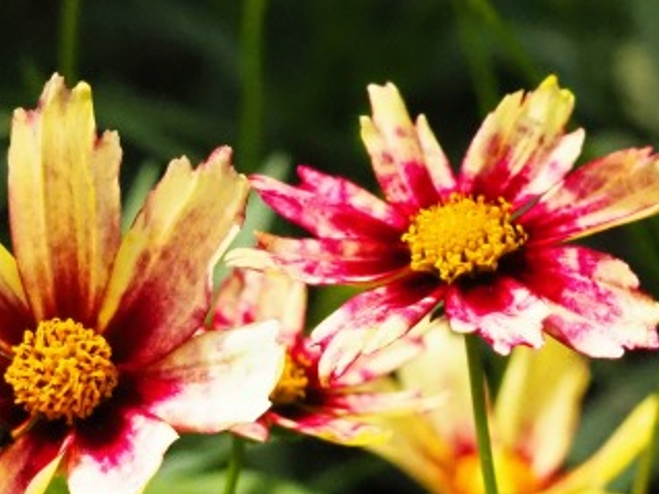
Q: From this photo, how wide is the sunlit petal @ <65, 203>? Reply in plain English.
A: Roughly 0.01 m.
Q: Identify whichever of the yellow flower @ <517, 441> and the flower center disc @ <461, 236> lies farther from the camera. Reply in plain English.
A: The farther one is the yellow flower.
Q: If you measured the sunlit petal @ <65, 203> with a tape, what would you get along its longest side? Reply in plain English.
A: It measures roughly 0.02 m.
